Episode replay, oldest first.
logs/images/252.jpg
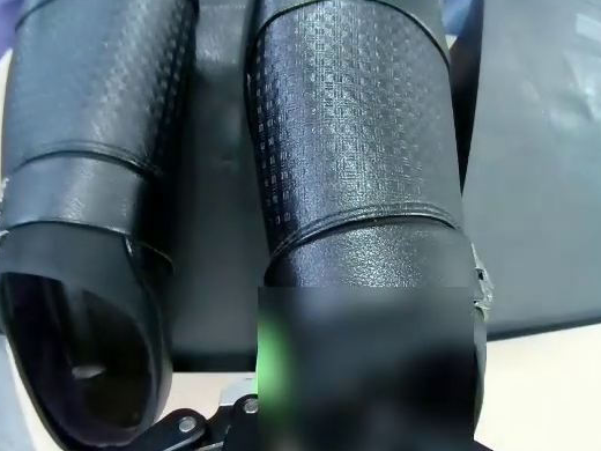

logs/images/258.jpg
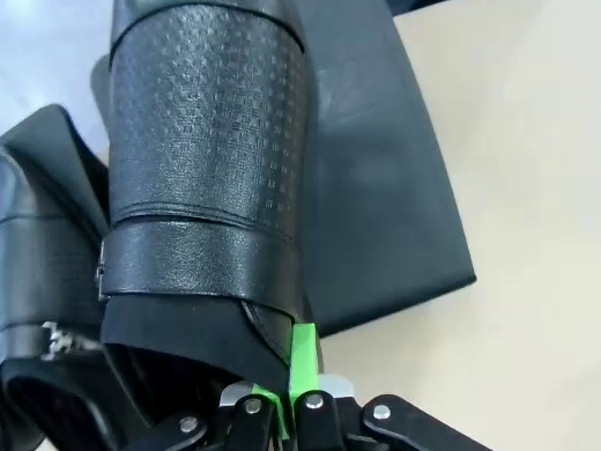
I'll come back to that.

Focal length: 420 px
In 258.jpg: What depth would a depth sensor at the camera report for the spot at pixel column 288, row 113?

13.1 centimetres.

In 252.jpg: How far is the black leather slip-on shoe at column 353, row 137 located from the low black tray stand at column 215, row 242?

11.8 centimetres.

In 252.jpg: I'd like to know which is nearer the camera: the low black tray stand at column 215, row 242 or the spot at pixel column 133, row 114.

The spot at pixel column 133, row 114.

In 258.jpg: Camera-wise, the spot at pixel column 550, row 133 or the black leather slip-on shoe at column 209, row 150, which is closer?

The black leather slip-on shoe at column 209, row 150.

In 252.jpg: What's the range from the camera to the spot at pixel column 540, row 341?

35.6 centimetres.

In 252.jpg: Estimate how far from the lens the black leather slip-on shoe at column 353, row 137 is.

11.9 centimetres.

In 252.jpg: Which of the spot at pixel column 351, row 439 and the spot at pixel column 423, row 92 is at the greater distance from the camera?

The spot at pixel column 423, row 92.

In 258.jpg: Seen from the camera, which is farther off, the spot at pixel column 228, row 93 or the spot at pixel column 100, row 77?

The spot at pixel column 100, row 77.

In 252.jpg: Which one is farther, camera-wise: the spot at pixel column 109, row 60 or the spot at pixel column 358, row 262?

The spot at pixel column 109, row 60.

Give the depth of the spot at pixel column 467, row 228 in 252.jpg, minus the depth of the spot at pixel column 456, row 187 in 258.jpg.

-11.2 centimetres.

